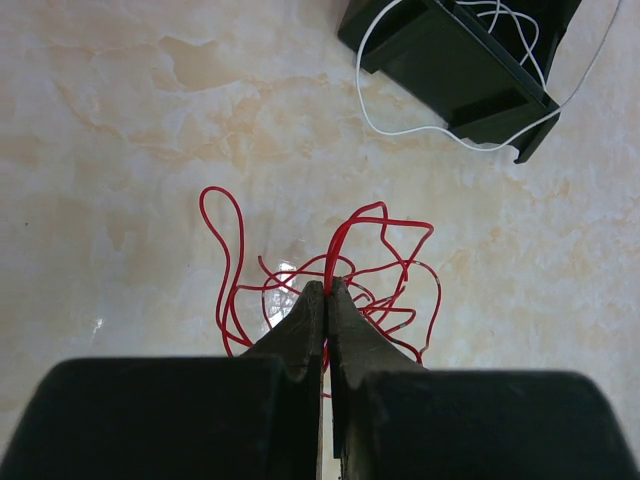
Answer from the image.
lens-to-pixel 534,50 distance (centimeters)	30.3
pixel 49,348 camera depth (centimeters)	18.3
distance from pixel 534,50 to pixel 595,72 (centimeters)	16.4
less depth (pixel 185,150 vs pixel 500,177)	pixel 185,150
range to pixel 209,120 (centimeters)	21.9
